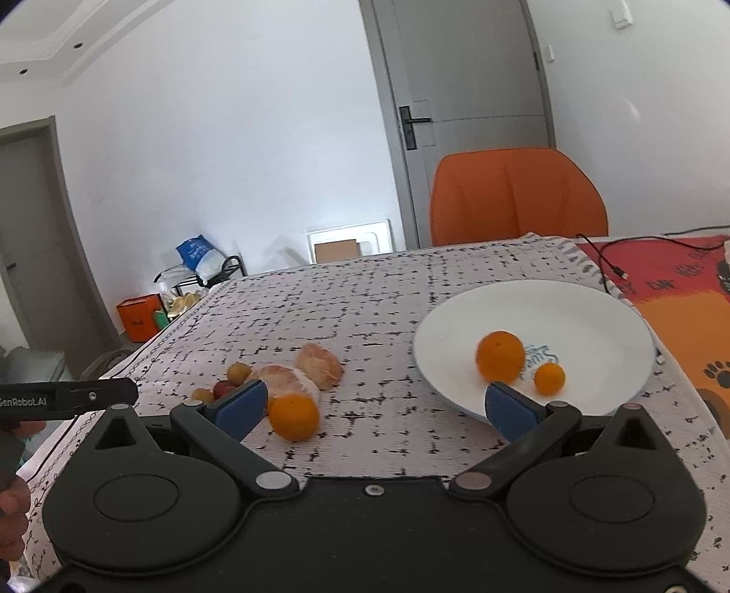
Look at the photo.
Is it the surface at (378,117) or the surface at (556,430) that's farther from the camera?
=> the surface at (378,117)
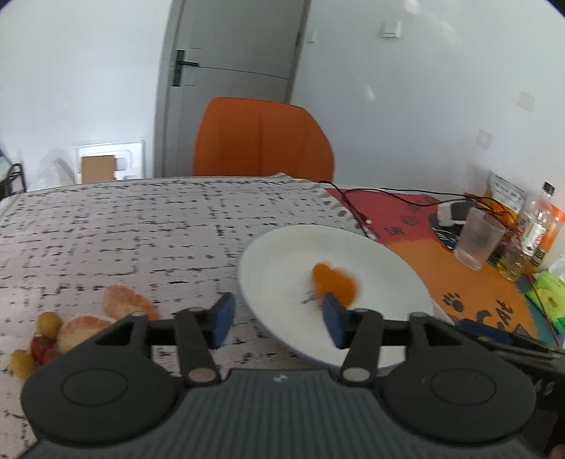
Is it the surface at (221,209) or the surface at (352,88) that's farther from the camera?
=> the surface at (352,88)
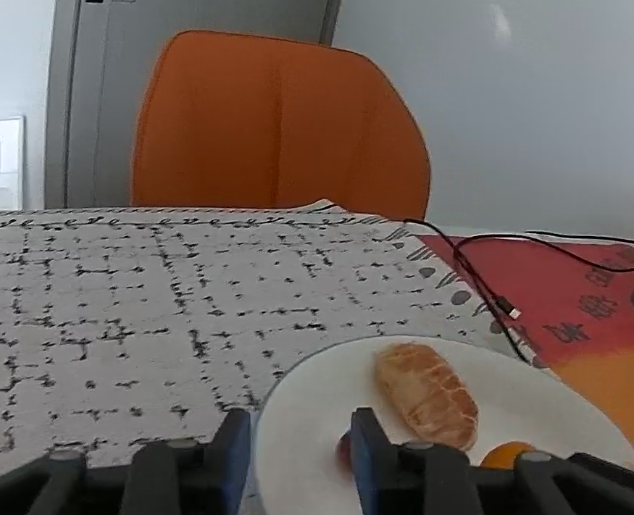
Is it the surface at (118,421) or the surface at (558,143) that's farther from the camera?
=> the surface at (558,143)
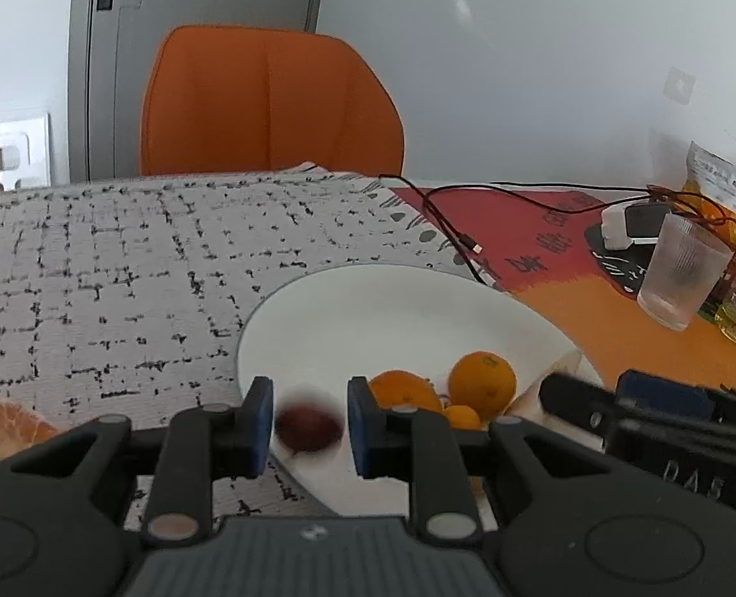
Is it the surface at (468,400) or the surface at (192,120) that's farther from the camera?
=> the surface at (192,120)
